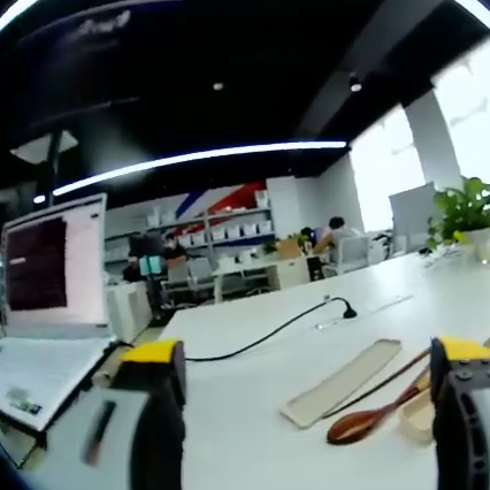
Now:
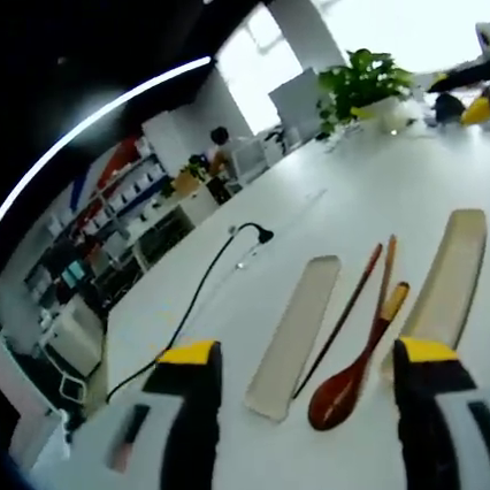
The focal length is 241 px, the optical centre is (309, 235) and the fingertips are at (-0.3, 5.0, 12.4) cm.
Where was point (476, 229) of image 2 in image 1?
out of view
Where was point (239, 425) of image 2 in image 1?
[266, 421]
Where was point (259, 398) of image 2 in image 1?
[294, 409]
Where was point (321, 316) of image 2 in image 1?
[371, 376]
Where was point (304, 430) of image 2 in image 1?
[319, 440]
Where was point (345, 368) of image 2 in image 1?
[373, 409]
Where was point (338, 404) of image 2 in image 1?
[357, 431]
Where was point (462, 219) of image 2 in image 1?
out of view
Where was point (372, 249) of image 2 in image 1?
[429, 343]
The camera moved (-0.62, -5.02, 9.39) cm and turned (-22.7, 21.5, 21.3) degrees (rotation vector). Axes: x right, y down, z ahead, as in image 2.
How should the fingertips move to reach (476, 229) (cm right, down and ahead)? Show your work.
Match in image 1: out of view, so can't triangulate
Depth by eye ≈ 25.6 cm
Right of the camera ≈ 21.5 cm
Down from the camera ≈ -0.8 cm
Offset = (right, down, depth) - fingertips = (21.5, -0.8, 25.6) - (-0.3, 5.0, 12.4) = (21.8, -5.8, 13.2) cm
Would closing now pinch that exact spot? no
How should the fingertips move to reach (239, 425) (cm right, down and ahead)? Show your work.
Match in image 1: (266, 421)
Lens distortion: too large to triangulate
Depth by eye ≈ 19.0 cm
Right of the camera ≈ -7.4 cm
Down from the camera ≈ 20.2 cm
Offset = (right, down, depth) - fingertips = (-7.4, 20.2, 19.0) - (-0.3, 5.0, 12.4) = (-7.1, 15.2, 6.6) cm
Would closing now pinch that exact spot? no
